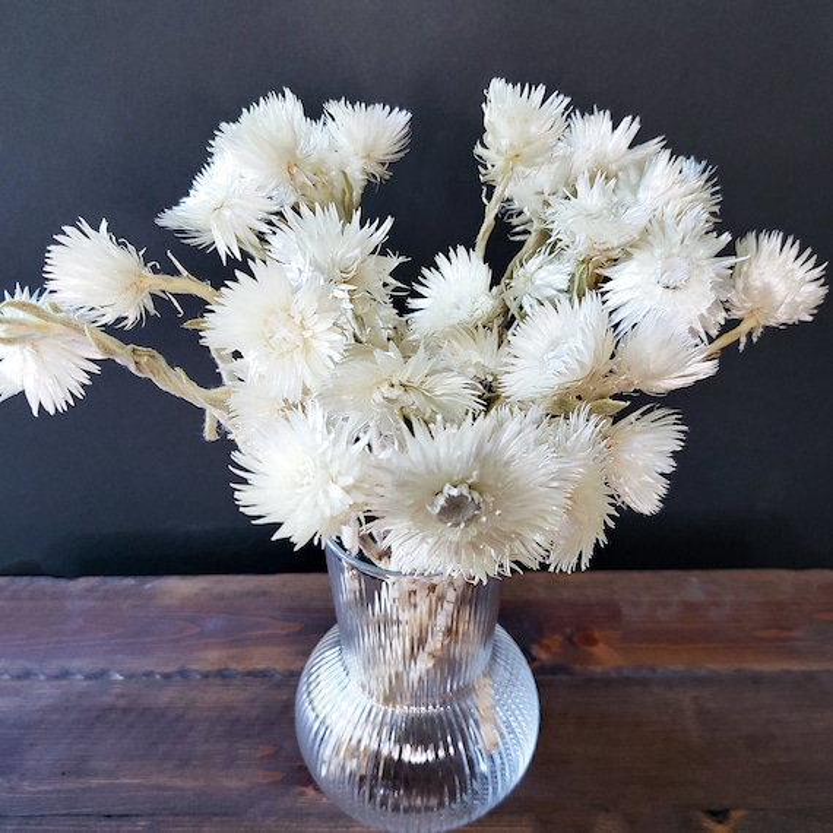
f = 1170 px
Which is the more distant of the flower head located at 469,497 and the green stem located at 490,217?
=> the green stem
So which is further, the ribbed glass vase located at 415,700 or the flower center located at 456,504?
=> the ribbed glass vase
I need the width of the flower center located at 456,504. Measure in m. Round it.
=> 0.02 metres
